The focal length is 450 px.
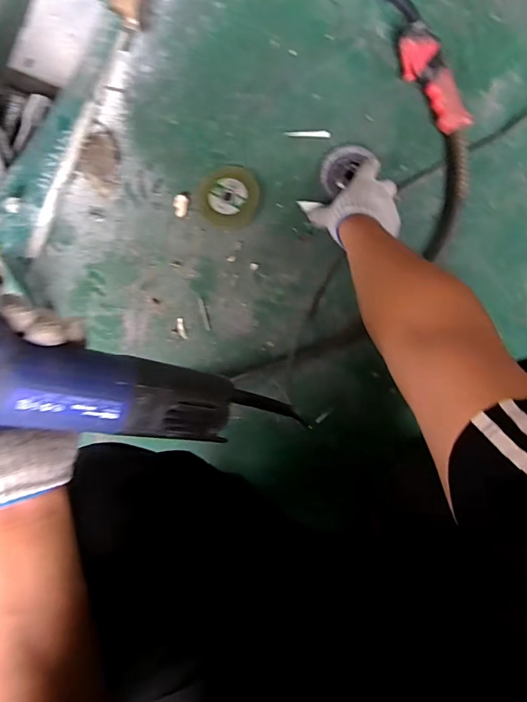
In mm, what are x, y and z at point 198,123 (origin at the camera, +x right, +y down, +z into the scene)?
(-107, -373, 742)

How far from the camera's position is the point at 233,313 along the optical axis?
755 millimetres

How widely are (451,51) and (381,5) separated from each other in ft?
0.425

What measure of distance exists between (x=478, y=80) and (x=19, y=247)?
779mm

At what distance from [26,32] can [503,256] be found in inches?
34.14

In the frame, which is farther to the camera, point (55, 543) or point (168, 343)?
point (168, 343)

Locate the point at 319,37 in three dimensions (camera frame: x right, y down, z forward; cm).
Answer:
(8.9, -49.6, 71.5)

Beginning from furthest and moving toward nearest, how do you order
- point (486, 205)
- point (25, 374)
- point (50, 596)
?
point (486, 205) > point (50, 596) > point (25, 374)

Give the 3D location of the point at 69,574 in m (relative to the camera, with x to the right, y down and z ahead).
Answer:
(-0.134, 0.154, 0.312)

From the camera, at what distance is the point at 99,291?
0.769 meters

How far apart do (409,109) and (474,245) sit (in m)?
0.234

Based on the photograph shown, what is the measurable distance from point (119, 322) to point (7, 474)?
20.16 inches

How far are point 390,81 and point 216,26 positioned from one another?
0.296 meters

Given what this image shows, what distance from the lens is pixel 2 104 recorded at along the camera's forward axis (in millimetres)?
696

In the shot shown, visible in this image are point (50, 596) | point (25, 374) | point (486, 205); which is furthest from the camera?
point (486, 205)

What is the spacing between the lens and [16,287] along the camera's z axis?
0.700 m

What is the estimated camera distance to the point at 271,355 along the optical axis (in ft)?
2.454

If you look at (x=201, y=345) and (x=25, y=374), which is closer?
(x=25, y=374)

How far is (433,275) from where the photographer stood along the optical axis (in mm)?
432

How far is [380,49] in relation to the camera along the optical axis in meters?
0.699

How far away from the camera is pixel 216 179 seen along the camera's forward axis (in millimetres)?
738

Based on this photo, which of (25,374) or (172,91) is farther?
(172,91)

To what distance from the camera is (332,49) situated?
71.3 cm
